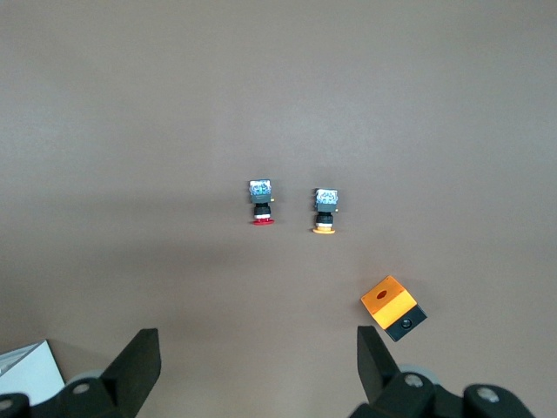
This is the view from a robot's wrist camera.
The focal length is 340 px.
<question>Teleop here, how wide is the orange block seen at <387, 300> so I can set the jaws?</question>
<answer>6.9 centimetres</answer>
